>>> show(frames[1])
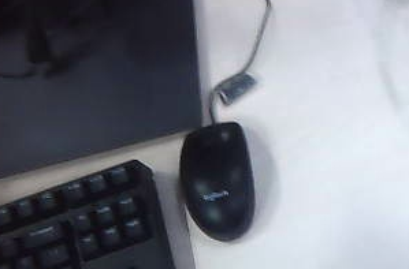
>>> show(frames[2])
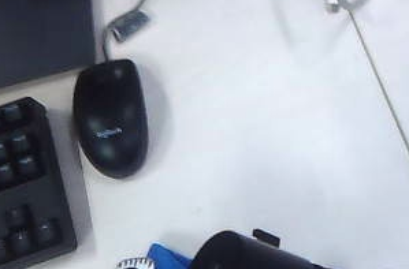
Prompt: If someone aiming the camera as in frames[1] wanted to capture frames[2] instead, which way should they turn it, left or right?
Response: right

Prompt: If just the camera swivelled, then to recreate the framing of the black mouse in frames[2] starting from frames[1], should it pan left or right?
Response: right

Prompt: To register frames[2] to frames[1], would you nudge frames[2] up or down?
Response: down

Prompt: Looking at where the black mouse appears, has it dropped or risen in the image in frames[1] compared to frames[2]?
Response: dropped

